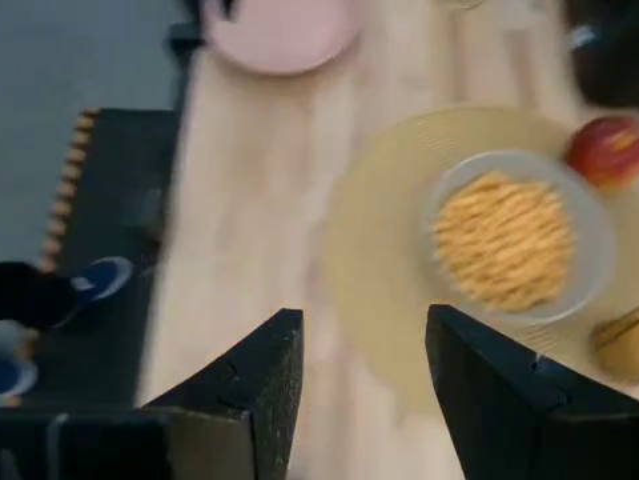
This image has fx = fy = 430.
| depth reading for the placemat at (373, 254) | 45.5 centimeters. |
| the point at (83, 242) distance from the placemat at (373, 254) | 115.9 centimeters. |
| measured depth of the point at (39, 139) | 146.3 centimeters. |
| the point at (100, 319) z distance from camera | 123.7 centimeters. |
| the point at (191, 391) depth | 6.2 centimeters. |
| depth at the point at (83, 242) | 131.6 centimeters. |
